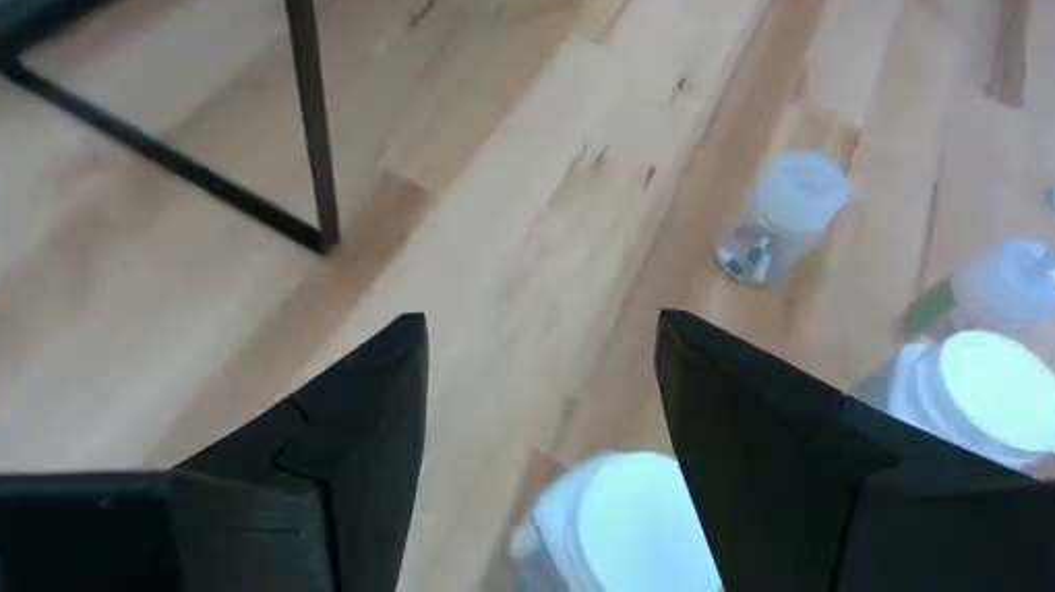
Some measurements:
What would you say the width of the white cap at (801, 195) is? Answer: Looks like 3.1 cm.
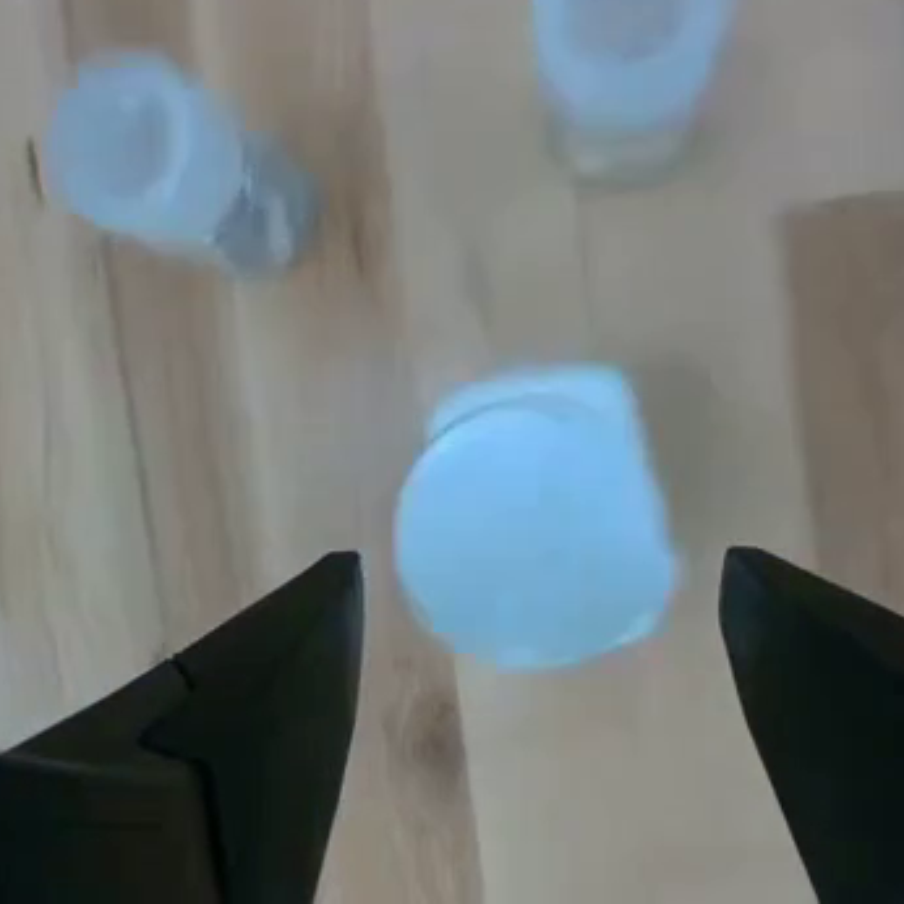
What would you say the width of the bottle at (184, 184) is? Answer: Looks like 2.9 cm.
